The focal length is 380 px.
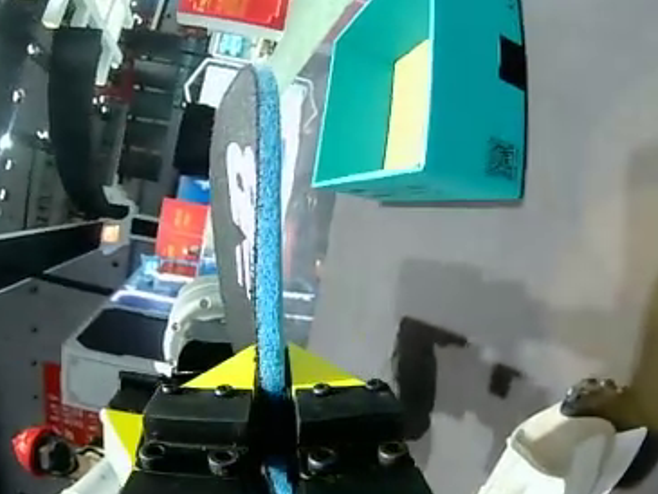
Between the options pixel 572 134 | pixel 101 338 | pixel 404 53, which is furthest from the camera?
pixel 101 338

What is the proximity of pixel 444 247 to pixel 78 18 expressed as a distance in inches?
324.52

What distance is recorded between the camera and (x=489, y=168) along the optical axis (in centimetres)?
36.5

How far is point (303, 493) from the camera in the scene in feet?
0.222

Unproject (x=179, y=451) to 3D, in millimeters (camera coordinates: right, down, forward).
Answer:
(-31, 47, 72)

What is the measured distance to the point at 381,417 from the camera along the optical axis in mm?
82

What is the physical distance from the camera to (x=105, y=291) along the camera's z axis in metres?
6.703

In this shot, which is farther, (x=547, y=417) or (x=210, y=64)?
(x=210, y=64)

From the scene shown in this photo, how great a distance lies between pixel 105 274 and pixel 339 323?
764.7 centimetres

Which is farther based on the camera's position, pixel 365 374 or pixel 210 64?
pixel 210 64

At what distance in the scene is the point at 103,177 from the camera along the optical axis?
6.656 m

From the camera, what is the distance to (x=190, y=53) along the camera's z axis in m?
6.421

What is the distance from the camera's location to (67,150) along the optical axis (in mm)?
5918

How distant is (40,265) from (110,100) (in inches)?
148.49

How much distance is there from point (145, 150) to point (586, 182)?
7.676 m

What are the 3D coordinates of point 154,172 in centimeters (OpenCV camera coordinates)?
(-341.7, -144.7, 685.5)

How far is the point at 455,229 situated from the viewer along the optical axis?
19.80 inches

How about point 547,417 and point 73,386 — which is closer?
point 547,417

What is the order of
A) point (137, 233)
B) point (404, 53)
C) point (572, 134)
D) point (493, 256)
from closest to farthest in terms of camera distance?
point (572, 134) → point (493, 256) → point (404, 53) → point (137, 233)

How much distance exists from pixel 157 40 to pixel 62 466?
7.512 meters

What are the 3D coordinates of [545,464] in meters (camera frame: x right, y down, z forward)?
(0.144, 0.141, 0.188)

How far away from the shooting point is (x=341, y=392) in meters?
0.091

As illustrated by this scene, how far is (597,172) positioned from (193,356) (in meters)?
0.368
